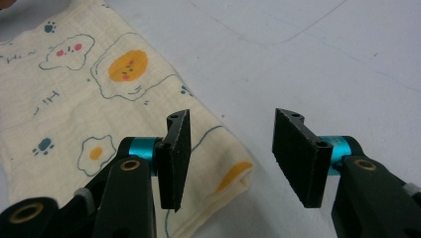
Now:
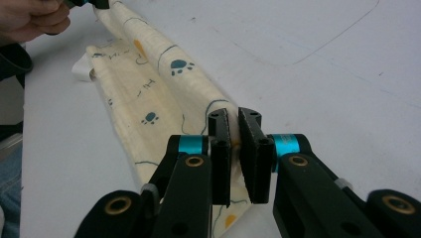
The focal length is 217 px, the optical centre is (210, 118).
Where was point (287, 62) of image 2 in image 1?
[275, 41]
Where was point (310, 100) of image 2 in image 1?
[302, 83]
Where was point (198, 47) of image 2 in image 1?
[172, 22]
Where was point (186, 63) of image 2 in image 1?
moved
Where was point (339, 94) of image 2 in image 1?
[333, 76]
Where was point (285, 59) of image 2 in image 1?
[272, 37]
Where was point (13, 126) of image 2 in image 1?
out of view
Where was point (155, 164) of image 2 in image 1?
hidden
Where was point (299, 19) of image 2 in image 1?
out of view
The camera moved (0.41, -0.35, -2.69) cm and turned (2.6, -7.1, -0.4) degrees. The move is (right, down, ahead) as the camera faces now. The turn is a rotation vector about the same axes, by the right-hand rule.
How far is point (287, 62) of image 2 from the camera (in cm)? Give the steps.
Same point in image 1: (275, 41)
Lens distortion: small
Without the rotation = (275, 41) rotated by (-2.6, 7.1, 0.4) degrees = (305, 49)
Disparity in x = 305 − 287 = 18 px
Pixels from centre = 305 − 210 = 95 px
Depth = (focal length × move right − pixels from centre × move ahead) / disparity = (217 × 0.41 − 95 × (-2.69)) / 18 = (88.97 − (-255.55)) / 18 = 344.52 / 18 = 19.1 cm
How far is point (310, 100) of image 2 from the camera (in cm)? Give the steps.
Same point in image 1: (302, 83)
Lens distortion: small
Without the rotation = (302, 83) rotated by (-2.6, 7.1, 0.4) degrees = (335, 92)
Disparity in x = 335 − 310 = 25 px
Pixels from centre = 335 − 210 = 125 px
Depth = (focal length × move right − pixels from centre × move ahead) / disparity = (217 × 0.41 − 125 × (-2.69)) / 25 = (88.97 − (-336.25)) / 25 = 425.22 / 25 = 17.0 cm
